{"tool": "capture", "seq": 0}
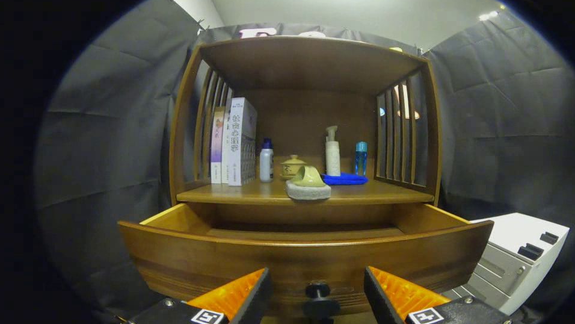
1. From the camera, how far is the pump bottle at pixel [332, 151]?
595 millimetres
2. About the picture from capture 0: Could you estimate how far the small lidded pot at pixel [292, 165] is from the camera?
562 millimetres
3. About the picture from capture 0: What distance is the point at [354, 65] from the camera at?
454 millimetres
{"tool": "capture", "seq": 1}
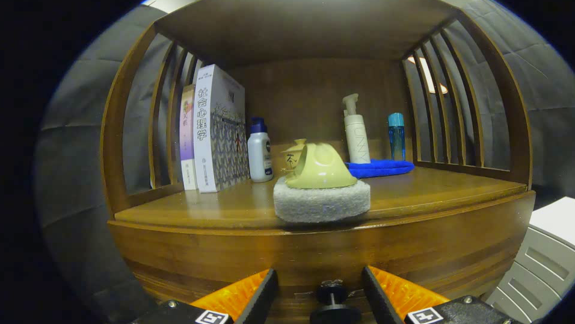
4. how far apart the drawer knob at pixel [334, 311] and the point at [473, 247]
161 millimetres
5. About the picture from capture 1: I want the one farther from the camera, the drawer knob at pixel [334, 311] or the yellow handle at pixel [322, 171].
the yellow handle
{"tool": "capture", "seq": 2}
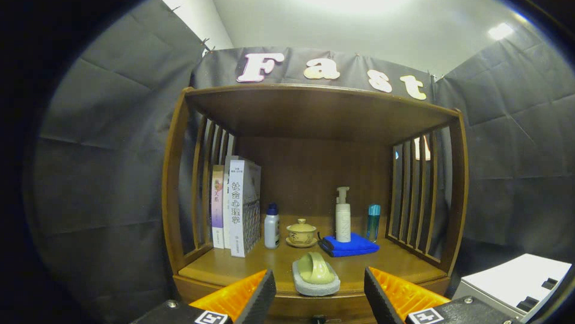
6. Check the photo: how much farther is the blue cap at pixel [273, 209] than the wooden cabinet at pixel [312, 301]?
252 millimetres
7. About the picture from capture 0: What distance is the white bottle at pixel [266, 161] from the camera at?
548 millimetres
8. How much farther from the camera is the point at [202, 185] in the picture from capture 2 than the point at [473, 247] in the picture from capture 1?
333 millimetres
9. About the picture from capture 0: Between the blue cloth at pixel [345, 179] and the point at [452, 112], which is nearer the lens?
the blue cloth at pixel [345, 179]
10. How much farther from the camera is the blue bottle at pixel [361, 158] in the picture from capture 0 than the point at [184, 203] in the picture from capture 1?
352 millimetres
